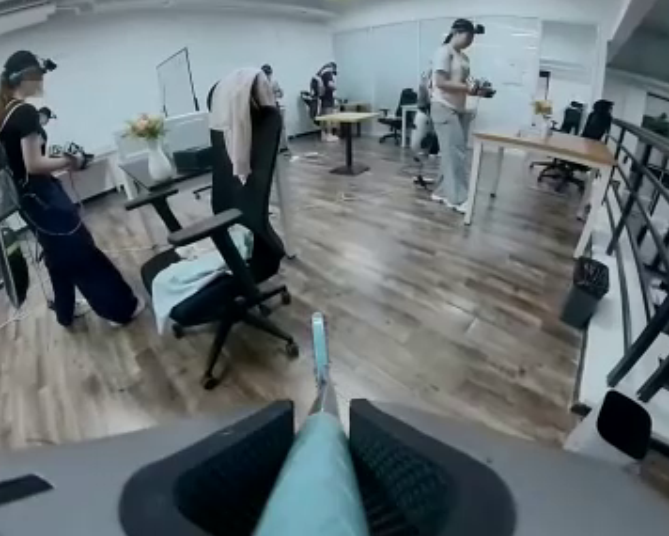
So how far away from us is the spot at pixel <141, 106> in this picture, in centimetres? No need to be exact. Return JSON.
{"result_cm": 341}

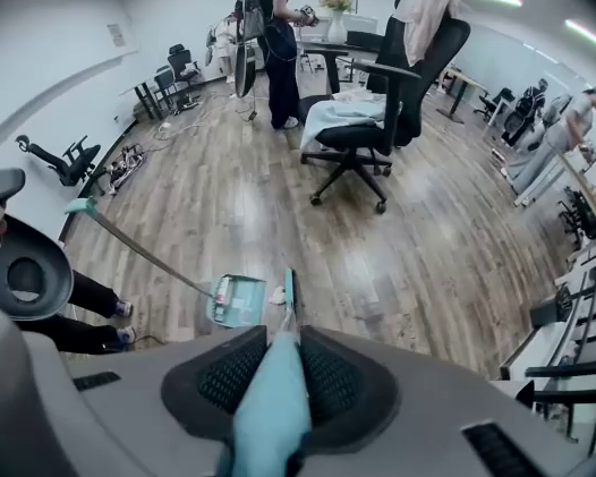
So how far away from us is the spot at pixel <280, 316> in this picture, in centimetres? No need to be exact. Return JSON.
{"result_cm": 72}

